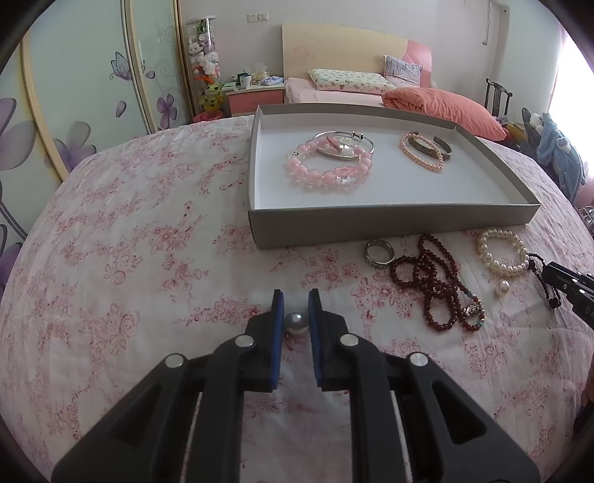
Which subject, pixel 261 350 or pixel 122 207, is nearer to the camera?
pixel 261 350

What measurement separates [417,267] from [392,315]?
40mm

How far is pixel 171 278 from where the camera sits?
13.7 centimetres

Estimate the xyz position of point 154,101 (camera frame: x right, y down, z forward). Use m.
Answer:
(-0.933, -0.928, 1.078)

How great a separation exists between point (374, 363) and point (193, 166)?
0.246m

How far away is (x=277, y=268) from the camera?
0.144m

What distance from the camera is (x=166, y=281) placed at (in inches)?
5.35

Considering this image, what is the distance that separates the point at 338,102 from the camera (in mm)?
1221

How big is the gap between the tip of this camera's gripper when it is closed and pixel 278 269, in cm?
2.5

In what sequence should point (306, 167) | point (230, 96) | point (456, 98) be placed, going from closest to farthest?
point (306, 167) < point (456, 98) < point (230, 96)

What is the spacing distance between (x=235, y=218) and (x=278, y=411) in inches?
5.36

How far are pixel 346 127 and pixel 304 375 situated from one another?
0.946ft

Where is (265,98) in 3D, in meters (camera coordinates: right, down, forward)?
(-0.246, -1.141, 1.544)

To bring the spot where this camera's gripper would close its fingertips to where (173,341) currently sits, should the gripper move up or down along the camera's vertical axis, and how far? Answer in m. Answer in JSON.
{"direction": "down", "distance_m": 0.023}

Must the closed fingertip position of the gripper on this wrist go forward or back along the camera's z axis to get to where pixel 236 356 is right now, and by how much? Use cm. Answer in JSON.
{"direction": "back", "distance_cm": 6.4}

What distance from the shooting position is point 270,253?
15.1 cm

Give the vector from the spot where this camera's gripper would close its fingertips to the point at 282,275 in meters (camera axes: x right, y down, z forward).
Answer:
(-0.008, -0.014, 0.011)

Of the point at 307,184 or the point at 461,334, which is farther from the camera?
the point at 307,184

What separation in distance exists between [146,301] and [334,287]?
0.409 ft

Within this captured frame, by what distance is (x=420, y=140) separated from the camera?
9.95 inches

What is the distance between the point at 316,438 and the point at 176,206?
0.201m

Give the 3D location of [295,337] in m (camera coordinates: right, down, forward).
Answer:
(0.000, 0.051, 0.116)

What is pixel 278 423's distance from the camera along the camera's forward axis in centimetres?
8.6

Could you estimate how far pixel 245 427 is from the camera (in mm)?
84

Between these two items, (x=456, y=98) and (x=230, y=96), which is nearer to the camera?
(x=456, y=98)

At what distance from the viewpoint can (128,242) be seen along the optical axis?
0.157 m

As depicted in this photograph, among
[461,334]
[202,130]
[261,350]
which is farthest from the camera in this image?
[202,130]
